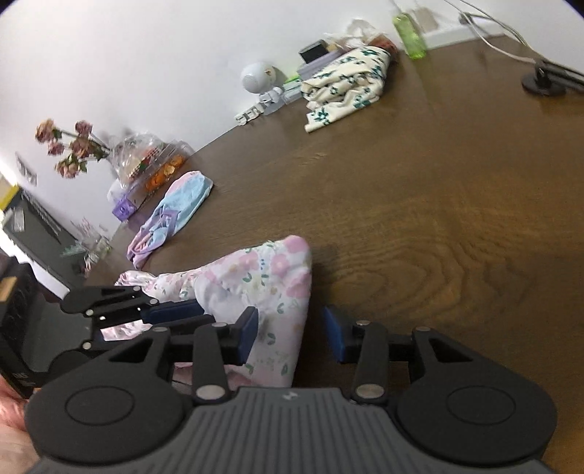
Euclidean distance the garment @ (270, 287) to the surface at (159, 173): 853 millimeters
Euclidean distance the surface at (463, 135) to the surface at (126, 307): 334 millimeters
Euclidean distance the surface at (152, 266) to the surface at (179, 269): 116 millimeters
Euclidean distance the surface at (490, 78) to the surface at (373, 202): 246 millimeters
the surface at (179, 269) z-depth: 347 millimeters
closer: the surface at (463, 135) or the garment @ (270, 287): the garment @ (270, 287)
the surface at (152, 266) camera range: 424 millimeters
